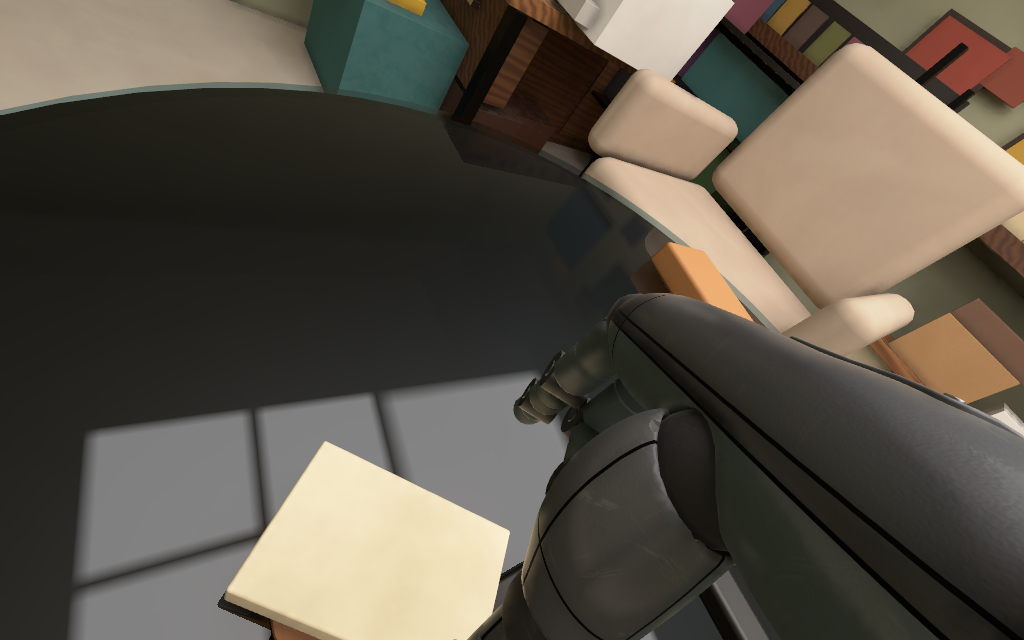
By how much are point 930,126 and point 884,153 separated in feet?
0.399

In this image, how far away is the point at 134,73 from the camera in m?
1.369

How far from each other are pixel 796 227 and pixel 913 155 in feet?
1.214

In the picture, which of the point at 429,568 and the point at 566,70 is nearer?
the point at 429,568

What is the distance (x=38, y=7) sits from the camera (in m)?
1.320

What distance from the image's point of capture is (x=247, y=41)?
178.0 cm

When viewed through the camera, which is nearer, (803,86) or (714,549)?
(714,549)

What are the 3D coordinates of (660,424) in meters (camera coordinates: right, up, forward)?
(0.031, -0.022, 0.090)

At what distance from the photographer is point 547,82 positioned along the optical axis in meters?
2.496

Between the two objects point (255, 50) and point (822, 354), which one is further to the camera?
point (255, 50)

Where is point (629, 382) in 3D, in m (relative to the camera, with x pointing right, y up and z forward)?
(0.032, -0.017, 0.117)

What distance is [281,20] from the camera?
6.602ft

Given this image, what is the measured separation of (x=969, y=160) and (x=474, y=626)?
1851mm

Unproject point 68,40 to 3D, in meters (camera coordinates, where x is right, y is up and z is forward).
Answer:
(-1.329, 0.838, 1.308)

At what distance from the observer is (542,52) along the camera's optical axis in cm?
231.9

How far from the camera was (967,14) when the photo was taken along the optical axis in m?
2.121

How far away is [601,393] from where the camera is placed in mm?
178

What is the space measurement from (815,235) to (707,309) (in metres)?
1.849

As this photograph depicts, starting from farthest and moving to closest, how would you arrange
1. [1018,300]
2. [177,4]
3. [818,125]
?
[1018,300]
[177,4]
[818,125]

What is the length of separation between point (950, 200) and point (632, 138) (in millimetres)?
974

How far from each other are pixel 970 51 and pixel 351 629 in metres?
3.243

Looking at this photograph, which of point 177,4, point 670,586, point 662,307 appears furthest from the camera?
point 177,4

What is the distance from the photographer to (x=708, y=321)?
0.334 ft
